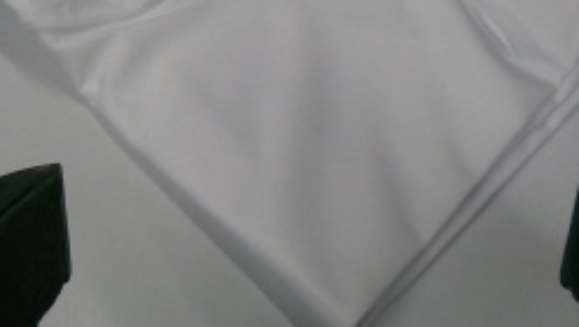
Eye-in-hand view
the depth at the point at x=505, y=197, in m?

About 0.167 m.

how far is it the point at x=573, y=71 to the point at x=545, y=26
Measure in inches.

About 0.8 in.

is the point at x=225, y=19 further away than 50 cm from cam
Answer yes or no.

No.

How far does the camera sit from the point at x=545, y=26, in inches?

About 7.6 in.

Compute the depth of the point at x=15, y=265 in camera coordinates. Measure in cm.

About 6.7 cm.

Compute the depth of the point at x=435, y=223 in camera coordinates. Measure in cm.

About 15.7 cm.

